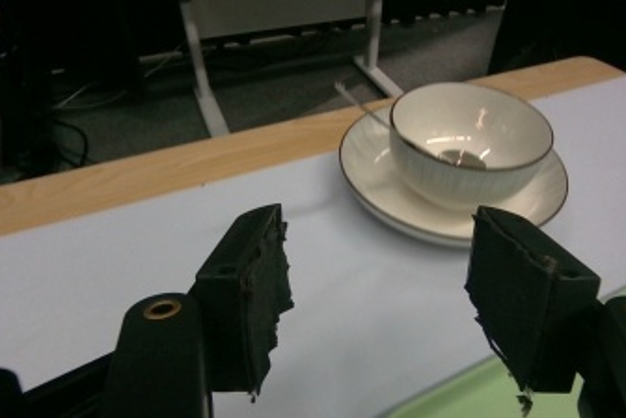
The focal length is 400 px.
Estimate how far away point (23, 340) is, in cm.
24.3
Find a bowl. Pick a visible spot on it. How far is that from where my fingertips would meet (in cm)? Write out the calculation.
Where the fingertips would meet: at (377, 247), depth ≈ 11.2 cm
Bowl: at (470, 135), depth ≈ 33.7 cm
Ahead = object depth - fingertip depth = 33.7 - 11.2 = 22.5 cm
Right of the fingertips ≈ 9.9 cm
Down from the fingertips ≈ -8.0 cm
Straight-line distance = √(ahead² + right² + down²) = √(22.5² + 9.9² + (-8.0)²) = 25.9 cm
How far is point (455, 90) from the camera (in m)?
0.329
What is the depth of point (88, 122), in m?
1.549
